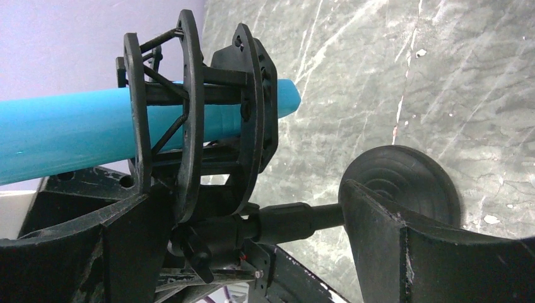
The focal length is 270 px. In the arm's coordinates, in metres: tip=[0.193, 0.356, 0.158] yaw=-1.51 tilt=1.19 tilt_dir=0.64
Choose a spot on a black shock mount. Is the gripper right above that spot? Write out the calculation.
Black shock mount: at (189, 125)
Spot straight below the gripper: (401, 174)
Offset right in the picture ≈ 0.028 m, after correcting for the viewing angle (in raw pixels, the point is left of the landing spot)
Offset up in the picture ≈ 0.026 m
Picture right, in the arm's axes = (cos(yaw), sin(yaw)) = (cos(-1.51), sin(-1.51)) = (0.061, -0.998)
Picture up, in the arm's axes = (-sin(yaw), cos(yaw)) = (0.998, 0.061)
Move = offset right * picture right + offset up * picture up = 0.028 * (0.061, -0.998) + 0.026 * (0.998, 0.061) = (0.028, -0.026) m
New position = tip + move = (0.193, 0.356) + (0.028, -0.026) = (0.221, 0.330) m
Distance to move = sqrt(0.028^2 + (-0.026)^2) = 0.038 m
Lined up (within 0.02 m)? 0.038 >= 0.02, so no
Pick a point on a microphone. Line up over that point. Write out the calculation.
Microphone: at (76, 132)
Spot straight below the gripper: (401, 174)
Offset right in the picture ≈ 0.004 m
Offset up in the picture ≈ 0.024 m
Picture right, in the arm's axes = (cos(yaw), sin(yaw)) = (cos(-1.51), sin(-1.51)) = (0.061, -0.998)
Picture up, in the arm's axes = (-sin(yaw), cos(yaw)) = (0.998, 0.061)
Move = offset right * picture right + offset up * picture up = 0.004 * (0.061, -0.998) + 0.024 * (0.998, 0.061) = (0.024, -0.003) m
New position = tip + move = (0.193, 0.356) + (0.024, -0.003) = (0.217, 0.353) m
Distance to move = sqrt(0.024^2 + (-0.003)^2) = 0.024 m
Lined up already (within 0.02 m)? 0.024 >= 0.02, so no
